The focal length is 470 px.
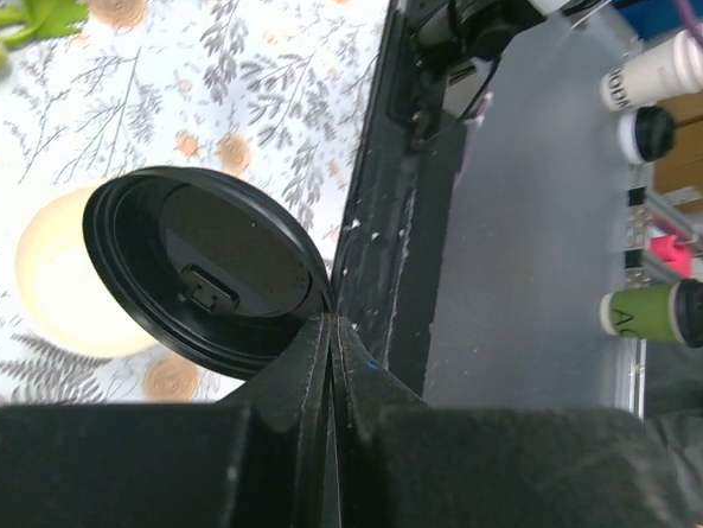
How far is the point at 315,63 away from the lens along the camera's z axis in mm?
441

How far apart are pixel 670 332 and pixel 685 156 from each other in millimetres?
1522

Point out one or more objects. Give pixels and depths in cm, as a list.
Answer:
- black lid (202,272): 17.0 cm

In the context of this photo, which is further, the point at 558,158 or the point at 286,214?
the point at 558,158

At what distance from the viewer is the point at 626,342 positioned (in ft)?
2.35

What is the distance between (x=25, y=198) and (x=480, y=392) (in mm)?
463

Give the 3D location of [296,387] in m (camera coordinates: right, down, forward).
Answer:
(-0.010, 0.023, 0.085)

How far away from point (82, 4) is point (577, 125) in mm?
652

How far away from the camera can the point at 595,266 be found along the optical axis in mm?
691

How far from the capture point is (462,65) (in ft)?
1.82

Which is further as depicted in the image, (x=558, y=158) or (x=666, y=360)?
(x=666, y=360)

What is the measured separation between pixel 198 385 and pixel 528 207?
1.526ft

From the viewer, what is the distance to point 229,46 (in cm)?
39.2

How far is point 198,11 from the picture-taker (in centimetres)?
37.9

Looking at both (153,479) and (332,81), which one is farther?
(332,81)

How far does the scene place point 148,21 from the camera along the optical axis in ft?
1.17

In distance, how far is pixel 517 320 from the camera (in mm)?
572

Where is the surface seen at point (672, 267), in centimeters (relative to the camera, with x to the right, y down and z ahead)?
(53.1, 0.6, 78.1)
